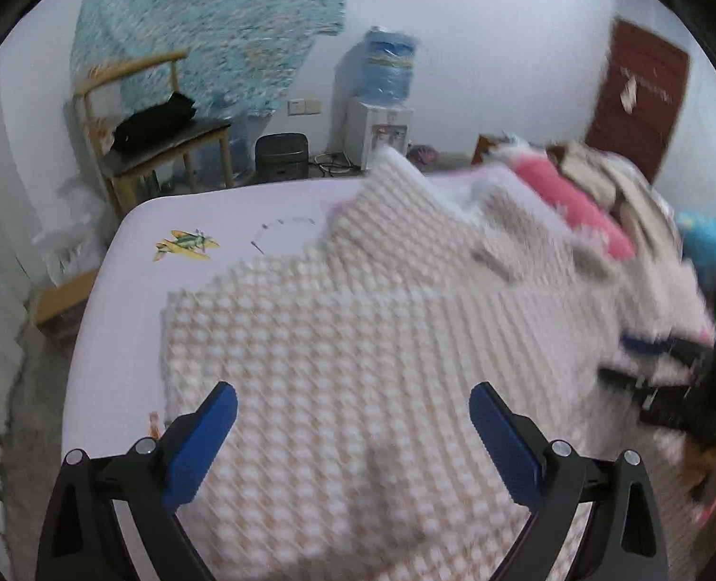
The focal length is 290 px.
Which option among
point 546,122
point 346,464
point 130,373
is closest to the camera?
point 346,464

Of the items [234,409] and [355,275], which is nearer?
[234,409]

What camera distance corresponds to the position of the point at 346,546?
3.86 inches

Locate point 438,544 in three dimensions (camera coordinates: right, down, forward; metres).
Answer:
(0.044, 0.132, 0.105)

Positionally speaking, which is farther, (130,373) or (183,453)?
(130,373)

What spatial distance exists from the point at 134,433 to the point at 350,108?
1.526 meters

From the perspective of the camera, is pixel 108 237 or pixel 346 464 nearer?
pixel 346 464

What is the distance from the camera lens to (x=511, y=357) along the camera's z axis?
0.574ft

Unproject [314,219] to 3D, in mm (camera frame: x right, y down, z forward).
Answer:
(-45, -73, 291)

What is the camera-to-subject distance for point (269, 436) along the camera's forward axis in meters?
0.134

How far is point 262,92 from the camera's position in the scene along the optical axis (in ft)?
3.535

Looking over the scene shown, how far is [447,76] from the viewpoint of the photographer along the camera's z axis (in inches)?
46.92

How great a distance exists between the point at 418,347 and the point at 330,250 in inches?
4.05

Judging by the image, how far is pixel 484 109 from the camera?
139.2cm

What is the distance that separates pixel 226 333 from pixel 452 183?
0.308 metres

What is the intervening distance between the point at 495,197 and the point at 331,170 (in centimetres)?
122.5

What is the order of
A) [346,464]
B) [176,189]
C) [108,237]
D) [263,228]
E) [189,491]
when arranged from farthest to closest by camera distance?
[176,189]
[108,237]
[263,228]
[346,464]
[189,491]

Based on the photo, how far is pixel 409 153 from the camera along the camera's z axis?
4.947 ft

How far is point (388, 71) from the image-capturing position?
1047 mm

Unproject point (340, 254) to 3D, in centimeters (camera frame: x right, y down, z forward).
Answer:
(-1.4, -2.8, 22.6)

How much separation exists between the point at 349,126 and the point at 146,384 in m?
1.495

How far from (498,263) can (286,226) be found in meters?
0.207

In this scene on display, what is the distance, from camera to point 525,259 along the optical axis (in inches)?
10.11
